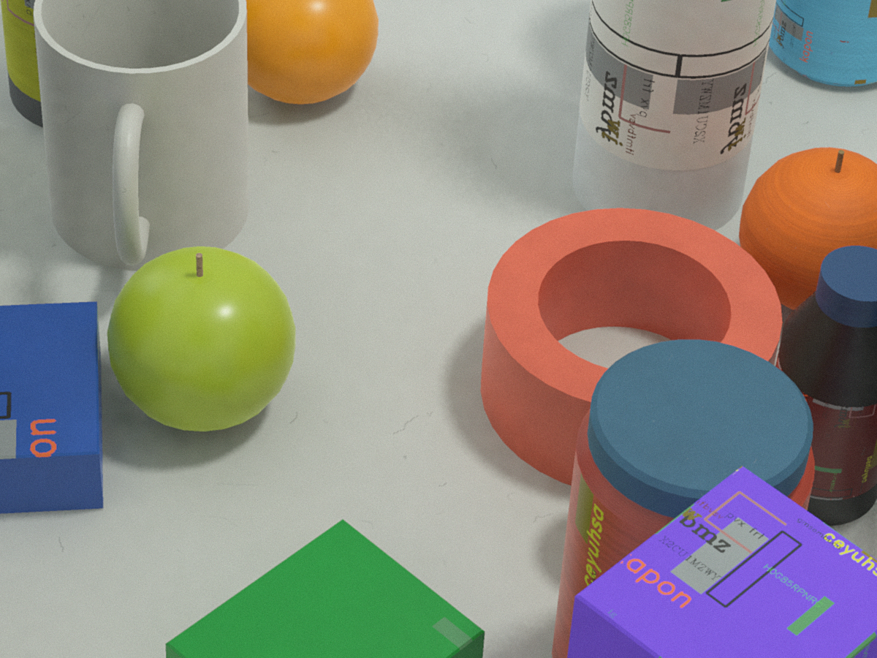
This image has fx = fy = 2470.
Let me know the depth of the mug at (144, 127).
Measured from the camera, the mug at (144, 127) is 98.7 cm away.
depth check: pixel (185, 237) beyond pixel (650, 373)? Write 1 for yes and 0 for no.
1
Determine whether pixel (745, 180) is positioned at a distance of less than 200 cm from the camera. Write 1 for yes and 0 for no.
1
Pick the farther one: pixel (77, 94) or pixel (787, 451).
Between pixel (77, 94) and pixel (787, 451), the more distant from the lens is pixel (77, 94).
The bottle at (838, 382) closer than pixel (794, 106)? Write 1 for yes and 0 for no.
1
